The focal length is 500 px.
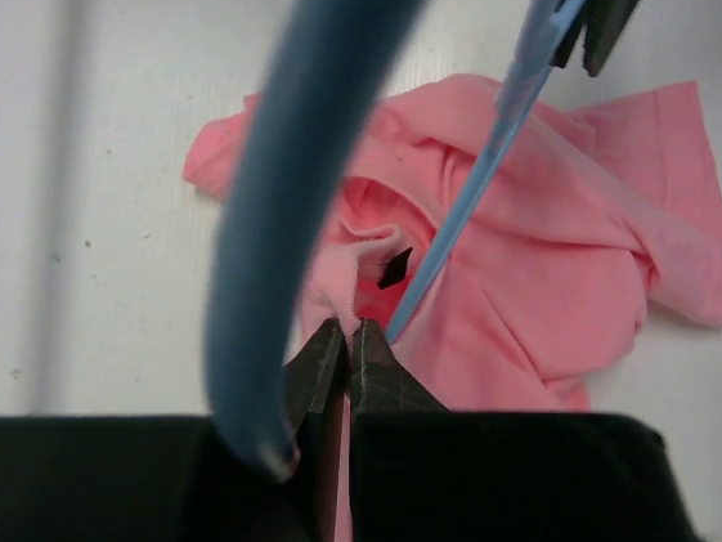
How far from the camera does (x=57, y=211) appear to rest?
0.372 m

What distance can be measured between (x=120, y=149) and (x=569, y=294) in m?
0.322

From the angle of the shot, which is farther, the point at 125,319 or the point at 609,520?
the point at 125,319

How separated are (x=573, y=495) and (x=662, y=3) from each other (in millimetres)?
396

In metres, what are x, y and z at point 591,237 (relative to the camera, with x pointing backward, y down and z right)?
(-0.259, -0.017, 0.120)

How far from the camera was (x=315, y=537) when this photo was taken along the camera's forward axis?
93 millimetres

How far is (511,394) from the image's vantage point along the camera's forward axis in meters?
0.265

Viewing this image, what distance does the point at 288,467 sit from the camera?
0.218 feet

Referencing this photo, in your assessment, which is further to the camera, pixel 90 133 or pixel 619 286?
pixel 90 133

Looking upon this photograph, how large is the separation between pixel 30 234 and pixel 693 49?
47.8 centimetres

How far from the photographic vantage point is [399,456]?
37 mm

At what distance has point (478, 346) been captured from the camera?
28.0 centimetres

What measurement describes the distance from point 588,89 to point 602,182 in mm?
96

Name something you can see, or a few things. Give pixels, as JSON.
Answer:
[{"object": "hanger", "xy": [469, 205]}, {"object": "blurred cable", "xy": [287, 192]}]

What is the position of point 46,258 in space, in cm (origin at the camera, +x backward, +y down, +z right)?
(-37.0, -0.9, -23.1)

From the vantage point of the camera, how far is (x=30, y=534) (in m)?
0.030

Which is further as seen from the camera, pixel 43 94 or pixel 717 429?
pixel 43 94

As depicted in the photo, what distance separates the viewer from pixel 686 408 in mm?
300
